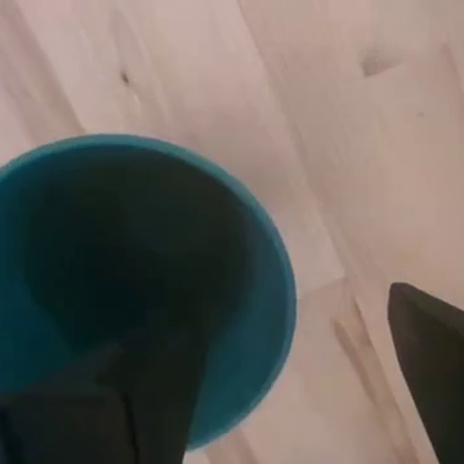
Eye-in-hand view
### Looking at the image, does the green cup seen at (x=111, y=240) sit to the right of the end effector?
No

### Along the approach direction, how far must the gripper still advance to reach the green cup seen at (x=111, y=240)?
61 mm

